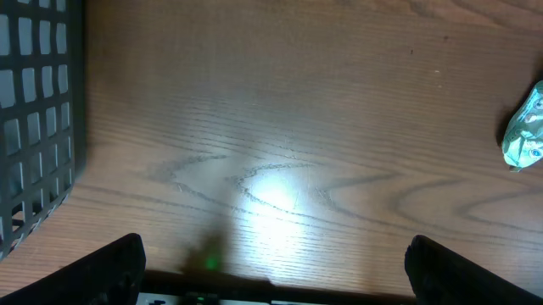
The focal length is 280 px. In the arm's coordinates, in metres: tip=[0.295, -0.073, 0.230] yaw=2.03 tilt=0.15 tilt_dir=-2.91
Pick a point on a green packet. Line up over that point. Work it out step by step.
Green packet: pixel (523, 140)
Going straight down, the gripper lands at: (266, 118)
Gap right in the picture ≈ 0.281 m
Gap up in the picture ≈ -0.013 m
Picture right, in the arm's axes = (cos(yaw), sin(yaw)) = (cos(2.03), sin(2.03)) = (-0.443, 0.896)
Picture up, in the arm's axes = (-sin(yaw), cos(yaw)) = (-0.896, -0.443)
Move = gap right · picture right + gap up · picture up = 0.281 · (-0.443, 0.896) + (-0.013) · (-0.896, -0.443) = (-0.113, 0.258) m
Target = tip + move = (0.295, -0.073) + (-0.113, 0.258) = (0.182, 0.185) m
Distance to move = √((-0.113)² + 0.258²) = 0.282 m
Lined up before moving (within 0.02 m)? 0.282 ≥ 0.02, so no
